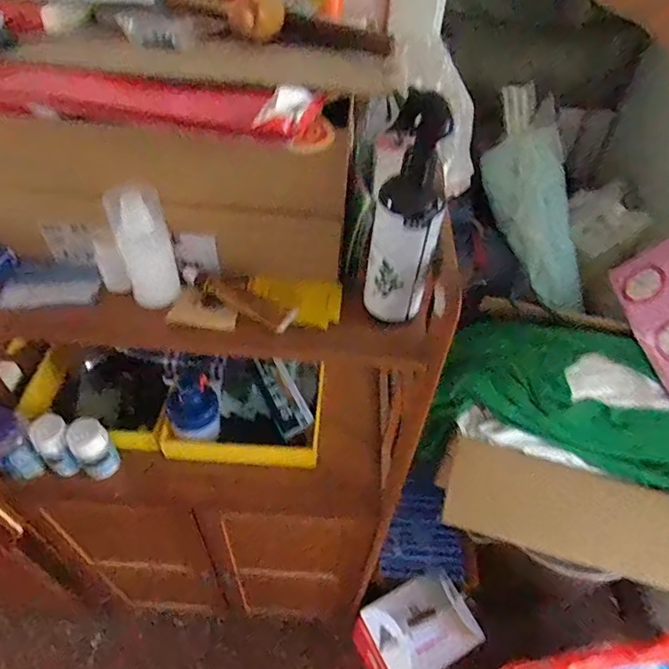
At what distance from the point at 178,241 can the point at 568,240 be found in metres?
0.98

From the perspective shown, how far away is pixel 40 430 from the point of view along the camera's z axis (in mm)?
698

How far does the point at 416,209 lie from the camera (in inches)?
15.63

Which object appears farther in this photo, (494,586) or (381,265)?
(494,586)

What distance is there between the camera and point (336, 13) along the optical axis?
0.50 meters

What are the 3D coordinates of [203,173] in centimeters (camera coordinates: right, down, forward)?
(-12.0, -14.8, 45.6)

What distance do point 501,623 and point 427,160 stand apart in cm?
130.1

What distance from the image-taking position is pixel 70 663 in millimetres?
1235

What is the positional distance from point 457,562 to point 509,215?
84.5 centimetres

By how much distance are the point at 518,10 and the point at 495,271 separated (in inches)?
23.74

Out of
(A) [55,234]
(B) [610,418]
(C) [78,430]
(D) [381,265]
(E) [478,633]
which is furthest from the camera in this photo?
(E) [478,633]

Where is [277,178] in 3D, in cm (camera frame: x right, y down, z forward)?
(-5.2, -14.2, 45.2)

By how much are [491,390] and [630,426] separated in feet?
0.83

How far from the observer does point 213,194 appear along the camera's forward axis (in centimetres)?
46.8

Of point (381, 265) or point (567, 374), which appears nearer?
point (381, 265)

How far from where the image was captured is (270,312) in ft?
1.55

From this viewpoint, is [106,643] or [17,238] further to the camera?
[106,643]

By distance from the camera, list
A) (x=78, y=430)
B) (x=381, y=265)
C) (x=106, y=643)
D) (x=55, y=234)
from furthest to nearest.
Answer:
(x=106, y=643) → (x=78, y=430) → (x=55, y=234) → (x=381, y=265)

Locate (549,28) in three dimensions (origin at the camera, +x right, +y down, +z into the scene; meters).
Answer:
(0.485, -0.689, 1.117)

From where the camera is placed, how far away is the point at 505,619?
127.0 cm

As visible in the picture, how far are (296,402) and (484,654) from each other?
3.156ft

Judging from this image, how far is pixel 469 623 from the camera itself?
1121 mm

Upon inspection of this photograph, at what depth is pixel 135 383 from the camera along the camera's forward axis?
0.85 m
